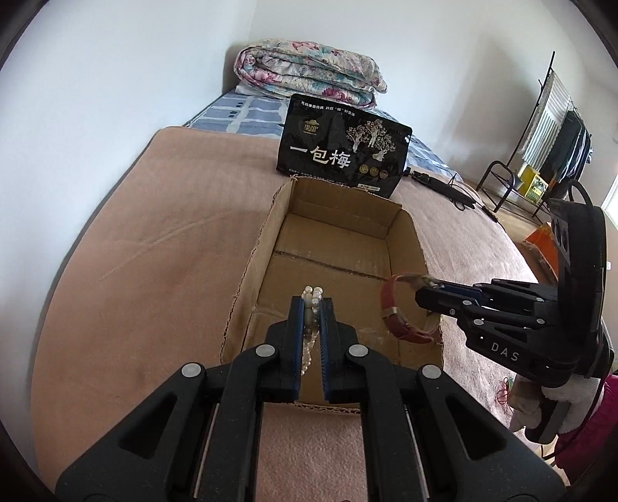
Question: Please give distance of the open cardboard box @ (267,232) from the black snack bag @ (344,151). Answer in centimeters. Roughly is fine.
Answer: 25

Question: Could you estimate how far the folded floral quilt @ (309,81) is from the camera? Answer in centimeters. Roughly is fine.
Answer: 93

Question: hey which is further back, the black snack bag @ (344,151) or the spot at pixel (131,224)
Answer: black snack bag @ (344,151)

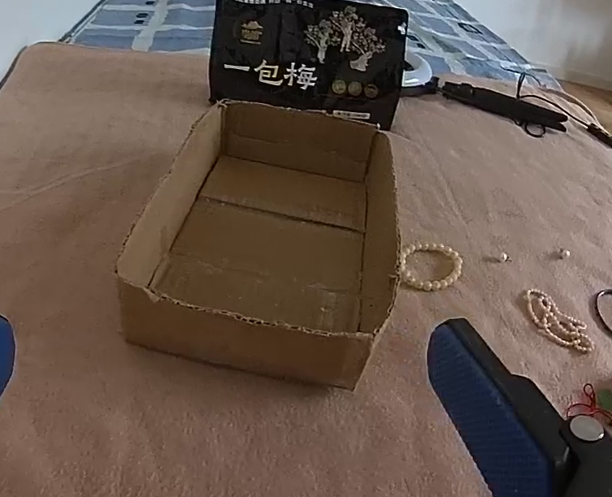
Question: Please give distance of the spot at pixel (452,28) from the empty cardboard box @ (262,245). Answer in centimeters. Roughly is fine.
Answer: 101

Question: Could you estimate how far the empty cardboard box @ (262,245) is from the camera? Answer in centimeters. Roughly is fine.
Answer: 41

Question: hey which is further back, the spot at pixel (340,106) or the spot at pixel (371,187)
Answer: spot at pixel (340,106)

